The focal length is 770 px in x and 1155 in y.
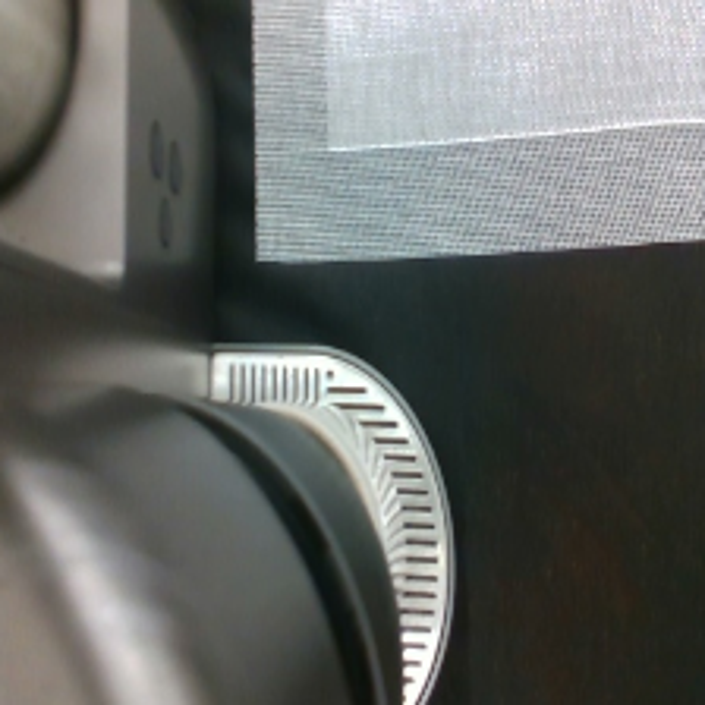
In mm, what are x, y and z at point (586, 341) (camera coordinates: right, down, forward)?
(118, -4, 411)

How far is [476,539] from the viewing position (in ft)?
1.349

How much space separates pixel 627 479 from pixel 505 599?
3.00 inches

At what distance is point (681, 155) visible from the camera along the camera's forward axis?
0.411 meters

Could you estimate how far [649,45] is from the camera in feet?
1.362

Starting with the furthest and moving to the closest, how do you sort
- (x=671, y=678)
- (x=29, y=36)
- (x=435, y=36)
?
1. (x=435, y=36)
2. (x=671, y=678)
3. (x=29, y=36)

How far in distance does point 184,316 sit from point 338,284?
91mm

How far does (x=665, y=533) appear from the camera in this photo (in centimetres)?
40.3

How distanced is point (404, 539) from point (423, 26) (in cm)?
18.7

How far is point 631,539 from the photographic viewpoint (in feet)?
1.326

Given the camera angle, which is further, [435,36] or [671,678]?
[435,36]

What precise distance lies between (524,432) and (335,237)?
12.4 centimetres

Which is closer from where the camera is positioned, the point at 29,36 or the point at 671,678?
the point at 29,36

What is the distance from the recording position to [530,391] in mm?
412

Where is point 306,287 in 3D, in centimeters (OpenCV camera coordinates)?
(-3.2, -2.4, 42.5)

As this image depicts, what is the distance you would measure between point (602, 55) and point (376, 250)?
0.139 metres

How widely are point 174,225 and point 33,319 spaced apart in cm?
12.2

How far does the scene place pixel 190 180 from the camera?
0.378 m

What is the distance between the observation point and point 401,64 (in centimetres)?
42.8

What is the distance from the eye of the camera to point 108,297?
0.287 metres

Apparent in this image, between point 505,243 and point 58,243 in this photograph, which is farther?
point 505,243

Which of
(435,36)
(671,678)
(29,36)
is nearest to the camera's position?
(29,36)

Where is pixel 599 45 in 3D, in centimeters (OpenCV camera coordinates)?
(12.6, -11.0, 41.8)
